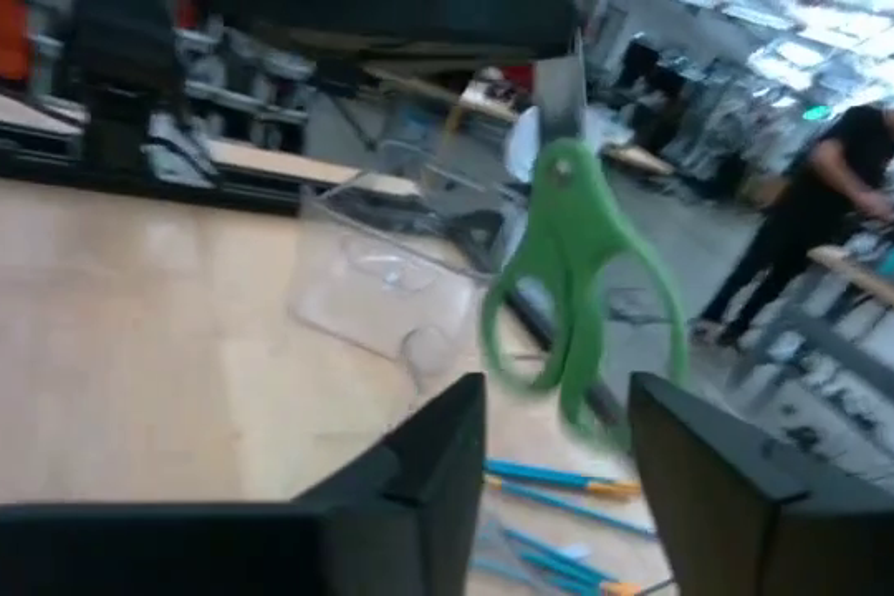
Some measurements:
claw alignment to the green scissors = 0.7 cm right; 2.6 cm up
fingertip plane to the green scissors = 3.1 cm
